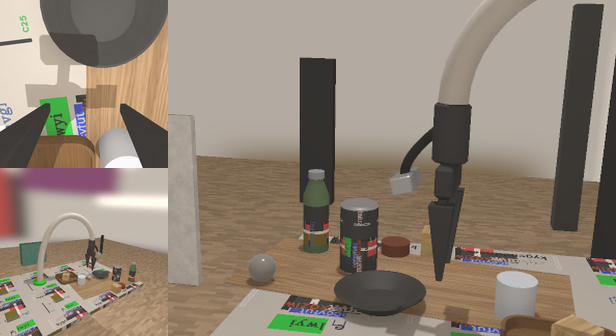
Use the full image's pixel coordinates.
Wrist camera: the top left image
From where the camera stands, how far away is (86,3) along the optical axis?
0.163 meters

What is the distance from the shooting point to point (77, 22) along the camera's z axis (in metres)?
0.169

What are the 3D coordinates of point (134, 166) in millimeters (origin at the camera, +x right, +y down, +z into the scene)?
(63, 102, 166)

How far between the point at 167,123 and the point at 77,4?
0.710 ft

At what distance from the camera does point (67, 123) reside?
21.6 cm

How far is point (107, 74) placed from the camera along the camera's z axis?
191 mm

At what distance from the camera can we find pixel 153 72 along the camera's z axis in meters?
0.189

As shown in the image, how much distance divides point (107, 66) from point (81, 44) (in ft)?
0.142

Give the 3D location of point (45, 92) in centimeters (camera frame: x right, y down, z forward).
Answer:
(-5.7, 1.2, 20.1)

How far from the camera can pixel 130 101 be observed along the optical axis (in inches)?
7.96

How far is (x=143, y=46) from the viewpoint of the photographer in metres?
0.159

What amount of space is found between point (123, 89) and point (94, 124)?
73 millimetres

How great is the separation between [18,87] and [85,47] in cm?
11.4

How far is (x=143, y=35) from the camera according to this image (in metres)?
0.161

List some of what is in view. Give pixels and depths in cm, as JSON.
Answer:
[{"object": "plate", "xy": [104, 28], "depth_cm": 17.1}, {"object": "cylinder", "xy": [118, 150], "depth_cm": 17.2}]
